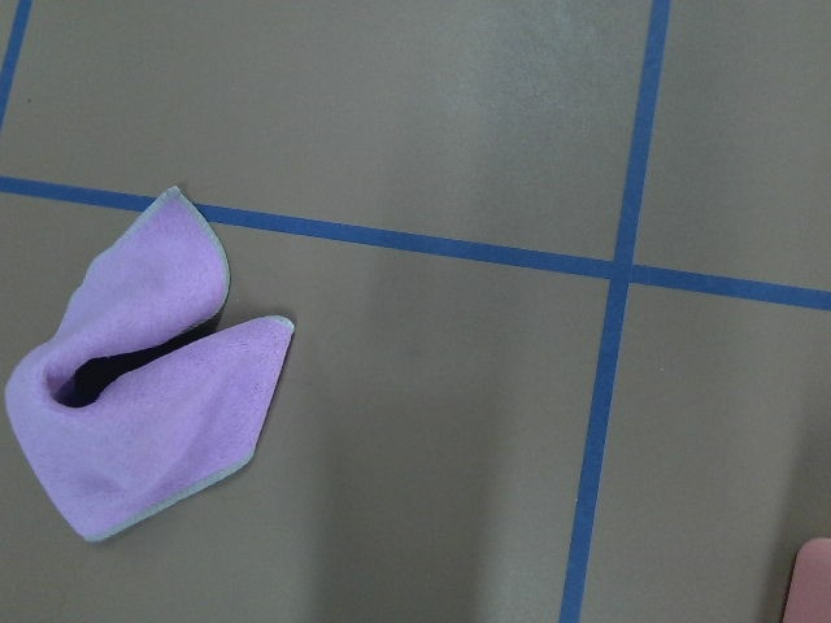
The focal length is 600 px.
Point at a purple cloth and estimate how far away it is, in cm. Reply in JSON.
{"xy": [174, 425], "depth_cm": 30.6}
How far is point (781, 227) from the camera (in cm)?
31.4
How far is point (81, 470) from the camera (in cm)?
32.0
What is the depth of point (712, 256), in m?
0.317
